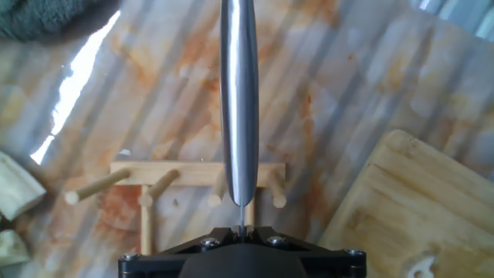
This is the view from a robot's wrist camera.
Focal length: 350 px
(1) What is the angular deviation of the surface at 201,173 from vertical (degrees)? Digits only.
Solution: 88
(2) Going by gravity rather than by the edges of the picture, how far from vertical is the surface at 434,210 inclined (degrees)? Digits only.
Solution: 89
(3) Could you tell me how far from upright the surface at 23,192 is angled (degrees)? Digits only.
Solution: 62
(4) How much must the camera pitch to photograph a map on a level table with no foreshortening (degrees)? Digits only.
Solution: 5
